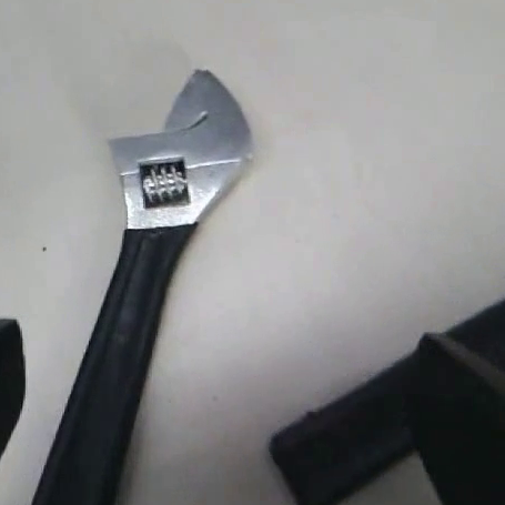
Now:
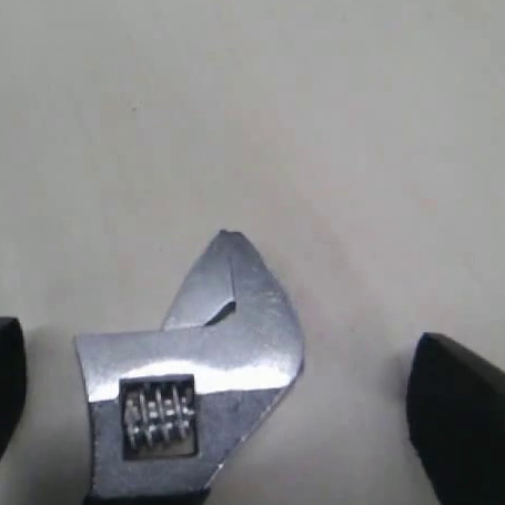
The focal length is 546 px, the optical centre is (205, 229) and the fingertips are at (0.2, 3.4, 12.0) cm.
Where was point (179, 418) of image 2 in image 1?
[177, 184]
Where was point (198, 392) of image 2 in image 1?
[187, 167]
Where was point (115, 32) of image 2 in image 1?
out of view
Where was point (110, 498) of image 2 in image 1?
[138, 229]
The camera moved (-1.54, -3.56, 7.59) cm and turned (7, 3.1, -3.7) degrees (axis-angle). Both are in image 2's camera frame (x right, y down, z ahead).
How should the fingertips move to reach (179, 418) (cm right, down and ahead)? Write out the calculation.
Same point in image 1: (177, 184)
Lens distortion: small
With the camera's turn undone = (177, 184) rotated by (-7, -3.1, 3.7) degrees = (148, 248)
Shift in y = 248 - 418 = -170 px
Pixels from centre = 248 - 229 = 19 px
Depth = (focal length · move down - pixels from centre · move ahead) / shift = (546 · (-3.56) - 19 · 7.59) / (-170) = (-1943.76 - 144.21) / (-170) = -2087.97 / (-170) = 12.3 cm
Right of the camera = (x - centre x) · depth / focal length = (179 - 205) · 12.3 / 546 = -0.6 cm
Down from the camera = (y - centre y) · depth / focal length = (418 - 229) · 12.3 / 546 = 4.3 cm
From the fingertips = (right, down, depth) - fingertips = (-0.6, 4.3, 12.3) - (0.2, 3.4, 12.0) = (-0.8, 0.9, 0.3) cm
Between the fingers? yes
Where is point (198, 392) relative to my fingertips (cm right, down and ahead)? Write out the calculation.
Same point in image 1: (187, 167)
Lens distortion: small
With the camera's turn undone = (187, 167) rotated by (-7, -3.1, 3.7) degrees = (159, 232)
Shift in y = 232 - 392 = -160 px
Pixels from centre = 232 - 229 = 3 px
Depth = (focal length · move down - pixels from centre · move ahead) / shift = (546 · (-3.56) - 3 · 7.59) / (-160) = (-1943.76 - 22.77) / (-160) = -1966.53 / (-160) = 12.3 cm
Right of the camera = (x - centre x) · depth / focal length = (198 - 205) · 12.3 / 546 = -0.2 cm
Down from the camera = (y - centre y) · depth / focal length = (392 - 229) · 12.3 / 546 = 3.7 cm
From the fingertips = (right, down, depth) - fingertips = (-0.2, 3.7, 12.3) - (0.2, 3.4, 12.0) = (-0.4, 0.3, 0.3) cm
Between the fingers? yes
